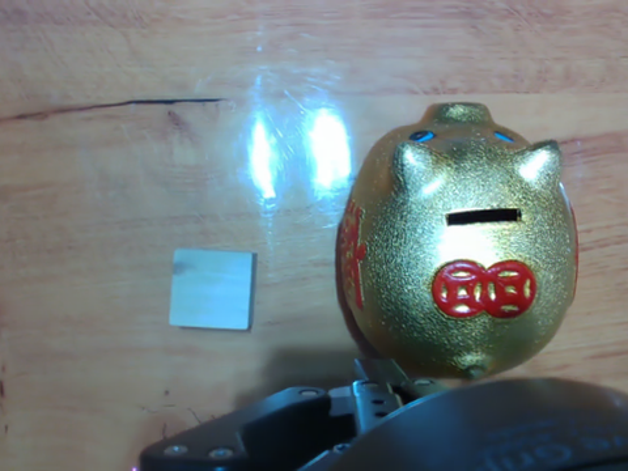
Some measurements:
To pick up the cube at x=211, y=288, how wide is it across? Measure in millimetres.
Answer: The cube at x=211, y=288 is approximately 52 mm in width.
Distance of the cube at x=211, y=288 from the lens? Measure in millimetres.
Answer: In camera coordinates, the cube at x=211, y=288 has a depth of 375 mm.
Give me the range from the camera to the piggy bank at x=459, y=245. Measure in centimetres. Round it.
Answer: The distance between the lens and the piggy bank at x=459, y=245 is 30 cm.
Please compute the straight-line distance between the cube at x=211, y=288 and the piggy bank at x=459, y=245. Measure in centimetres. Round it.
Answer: The cube at x=211, y=288 and the piggy bank at x=459, y=245 are 16 cm apart.
